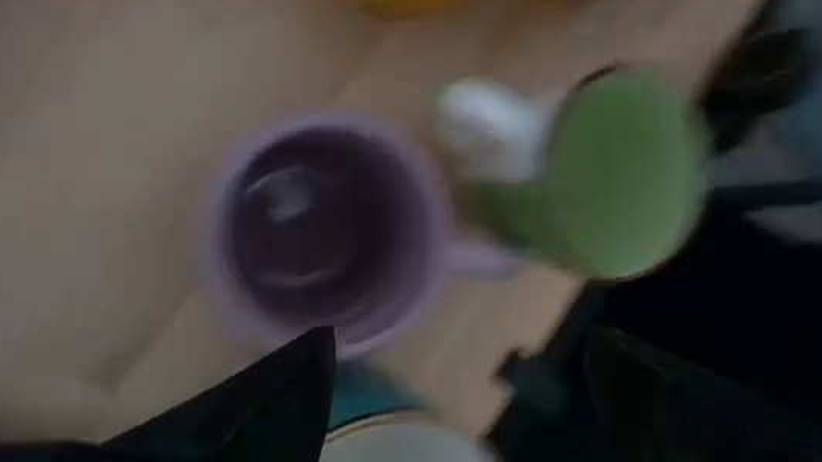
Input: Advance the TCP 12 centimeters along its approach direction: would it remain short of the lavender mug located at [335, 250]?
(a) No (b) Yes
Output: (a)
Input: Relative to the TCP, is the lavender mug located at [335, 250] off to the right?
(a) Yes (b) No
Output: (b)
